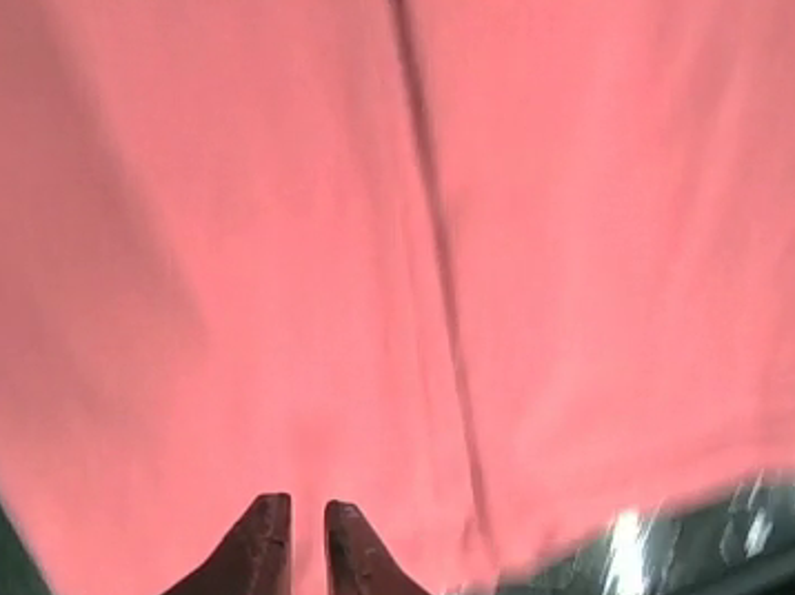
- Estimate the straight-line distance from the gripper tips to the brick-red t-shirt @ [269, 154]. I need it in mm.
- About 84 millimetres straight-line.
